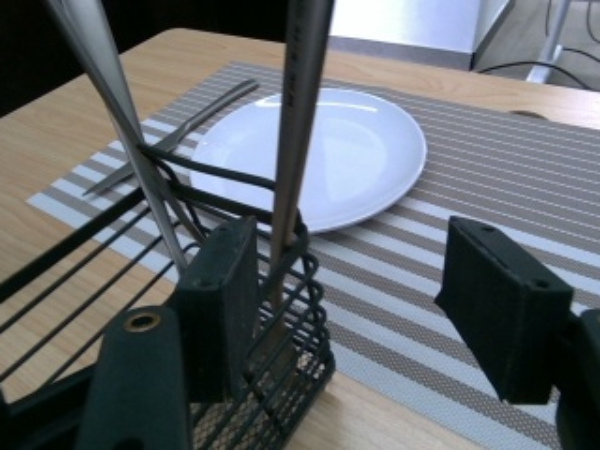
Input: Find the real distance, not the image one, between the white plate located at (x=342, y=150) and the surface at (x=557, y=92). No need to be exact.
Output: 231 millimetres
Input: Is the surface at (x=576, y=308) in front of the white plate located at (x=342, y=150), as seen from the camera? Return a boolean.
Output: true
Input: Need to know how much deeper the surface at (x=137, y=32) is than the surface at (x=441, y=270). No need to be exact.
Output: 1092 millimetres
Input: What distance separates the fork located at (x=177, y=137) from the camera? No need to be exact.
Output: 413 millimetres
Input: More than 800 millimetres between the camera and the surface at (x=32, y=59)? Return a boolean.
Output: true
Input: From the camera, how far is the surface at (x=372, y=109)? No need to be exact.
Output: 386 millimetres
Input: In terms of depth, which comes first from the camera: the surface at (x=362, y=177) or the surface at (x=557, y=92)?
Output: the surface at (x=362, y=177)
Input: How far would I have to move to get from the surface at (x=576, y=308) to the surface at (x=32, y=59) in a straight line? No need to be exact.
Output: 1364 millimetres
